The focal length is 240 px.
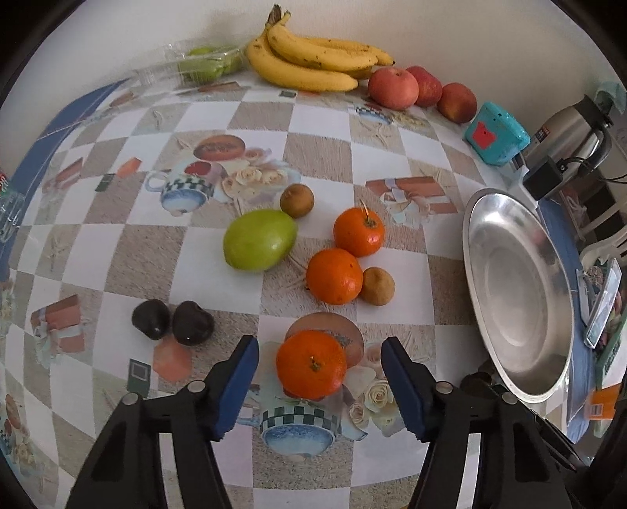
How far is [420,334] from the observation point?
167 millimetres

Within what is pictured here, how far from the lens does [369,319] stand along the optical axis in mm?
165

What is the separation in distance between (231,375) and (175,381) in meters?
0.084

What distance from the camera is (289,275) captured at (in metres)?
0.167

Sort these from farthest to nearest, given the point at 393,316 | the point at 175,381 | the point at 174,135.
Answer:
the point at 174,135, the point at 393,316, the point at 175,381

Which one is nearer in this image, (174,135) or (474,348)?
(474,348)

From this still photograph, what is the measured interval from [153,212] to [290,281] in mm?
134

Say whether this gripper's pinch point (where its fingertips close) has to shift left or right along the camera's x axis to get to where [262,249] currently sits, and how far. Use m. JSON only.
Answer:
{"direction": "left", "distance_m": 0.032}

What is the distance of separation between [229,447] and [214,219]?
0.164m

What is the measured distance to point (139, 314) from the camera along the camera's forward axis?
0.393 ft

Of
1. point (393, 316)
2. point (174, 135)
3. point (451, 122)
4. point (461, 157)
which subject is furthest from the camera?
point (451, 122)

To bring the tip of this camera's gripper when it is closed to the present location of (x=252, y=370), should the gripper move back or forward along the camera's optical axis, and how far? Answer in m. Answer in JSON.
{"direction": "back", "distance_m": 0.031}

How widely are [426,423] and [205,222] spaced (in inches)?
7.33

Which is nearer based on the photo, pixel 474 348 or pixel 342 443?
pixel 342 443

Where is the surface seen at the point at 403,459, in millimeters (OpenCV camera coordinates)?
(63, 135, 131)

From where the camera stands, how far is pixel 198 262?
15.8cm

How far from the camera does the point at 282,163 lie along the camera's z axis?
20.1 centimetres

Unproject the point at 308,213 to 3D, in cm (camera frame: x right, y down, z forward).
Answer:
(-0.7, -4.9, 18.7)

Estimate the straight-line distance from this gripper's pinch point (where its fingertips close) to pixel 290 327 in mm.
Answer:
29

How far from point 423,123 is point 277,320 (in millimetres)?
332

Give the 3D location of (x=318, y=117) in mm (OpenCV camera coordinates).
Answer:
(1, -181, 233)

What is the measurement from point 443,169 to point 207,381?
0.303m

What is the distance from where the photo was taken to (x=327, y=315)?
0.162m

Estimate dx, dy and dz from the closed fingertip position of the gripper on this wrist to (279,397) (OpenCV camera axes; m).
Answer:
(-0.023, 0.041, 0.005)

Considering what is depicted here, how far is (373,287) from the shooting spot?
6.05 inches

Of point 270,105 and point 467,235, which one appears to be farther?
point 270,105

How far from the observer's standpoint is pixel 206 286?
0.503 ft
